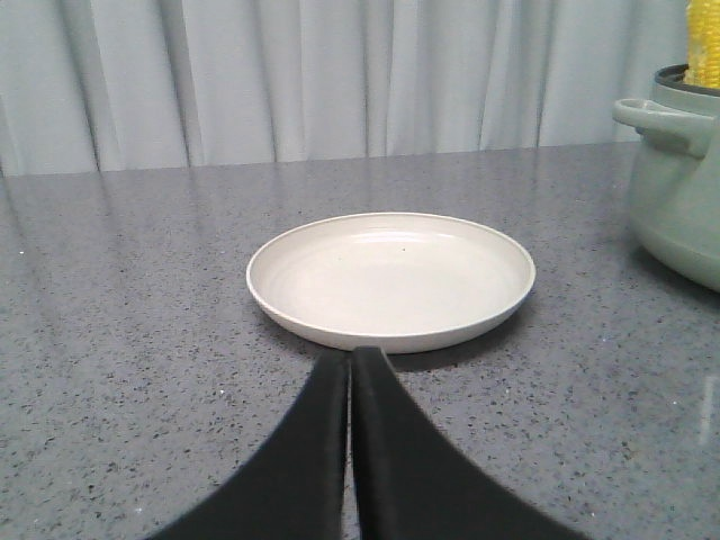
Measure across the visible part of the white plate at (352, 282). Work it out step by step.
Physical span ≈ 18.5 cm
Edges: (248, 282), (532, 282)
Span in pixels = 532 - 248 = 284 px
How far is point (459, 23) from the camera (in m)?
0.737
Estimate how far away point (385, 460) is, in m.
0.076
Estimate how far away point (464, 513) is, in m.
0.063
